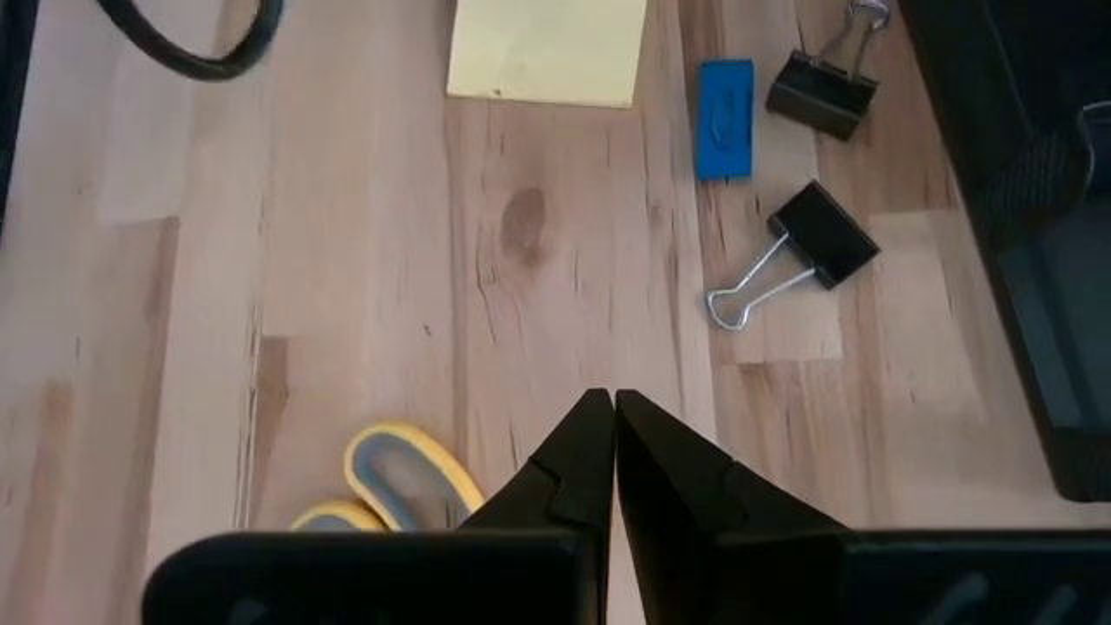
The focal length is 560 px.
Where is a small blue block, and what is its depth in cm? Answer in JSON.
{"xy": [726, 78], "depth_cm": 20.8}
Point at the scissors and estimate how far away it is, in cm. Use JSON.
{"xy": [379, 513], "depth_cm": 19.9}
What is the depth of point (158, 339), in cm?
23.4
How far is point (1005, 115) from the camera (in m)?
0.18
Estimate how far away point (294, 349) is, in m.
0.22
